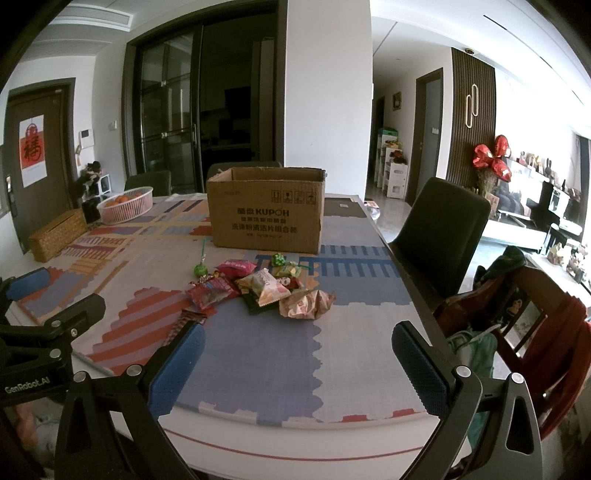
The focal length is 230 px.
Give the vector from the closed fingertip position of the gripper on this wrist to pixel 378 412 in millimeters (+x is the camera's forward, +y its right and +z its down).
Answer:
(55, 81, 129)

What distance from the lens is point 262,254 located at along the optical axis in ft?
1.549

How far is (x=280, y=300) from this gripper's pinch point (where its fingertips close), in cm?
19.6

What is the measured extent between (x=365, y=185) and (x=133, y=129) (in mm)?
2189

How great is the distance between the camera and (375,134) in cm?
390.9

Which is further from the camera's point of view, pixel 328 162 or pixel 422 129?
pixel 422 129

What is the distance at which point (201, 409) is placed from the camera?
18.6 cm

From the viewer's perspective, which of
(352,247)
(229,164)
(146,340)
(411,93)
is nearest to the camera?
(146,340)

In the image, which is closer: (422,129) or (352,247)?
(352,247)

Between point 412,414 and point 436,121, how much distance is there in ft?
11.352

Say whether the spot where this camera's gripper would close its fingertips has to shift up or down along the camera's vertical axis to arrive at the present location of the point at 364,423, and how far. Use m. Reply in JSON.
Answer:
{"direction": "down", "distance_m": 0.134}

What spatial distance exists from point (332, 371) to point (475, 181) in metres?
2.933

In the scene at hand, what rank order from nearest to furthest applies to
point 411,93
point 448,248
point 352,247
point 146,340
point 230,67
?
1. point 146,340
2. point 352,247
3. point 448,248
4. point 230,67
5. point 411,93

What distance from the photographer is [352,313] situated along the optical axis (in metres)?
0.327

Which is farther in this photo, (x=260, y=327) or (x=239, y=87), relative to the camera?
(x=239, y=87)

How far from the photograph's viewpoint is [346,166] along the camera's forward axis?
5.037 ft

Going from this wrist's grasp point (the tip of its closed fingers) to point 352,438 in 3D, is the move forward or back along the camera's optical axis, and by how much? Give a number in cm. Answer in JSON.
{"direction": "forward", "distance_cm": 3.5}

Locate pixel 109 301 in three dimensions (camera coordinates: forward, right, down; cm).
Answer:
(31.1, -35.4, 8.9)

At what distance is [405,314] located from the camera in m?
0.319

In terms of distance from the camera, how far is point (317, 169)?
0.516 metres

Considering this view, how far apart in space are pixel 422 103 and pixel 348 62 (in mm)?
2361

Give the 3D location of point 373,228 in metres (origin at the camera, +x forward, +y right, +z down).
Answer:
(0.594, 0.205, -0.071)

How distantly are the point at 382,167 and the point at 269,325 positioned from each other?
4189mm

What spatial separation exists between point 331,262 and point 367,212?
0.339 meters

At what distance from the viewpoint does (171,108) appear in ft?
4.777

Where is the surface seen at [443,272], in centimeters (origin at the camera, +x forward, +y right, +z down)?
(65.9, 49.2, 6.1)

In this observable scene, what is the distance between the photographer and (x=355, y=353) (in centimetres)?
26.2
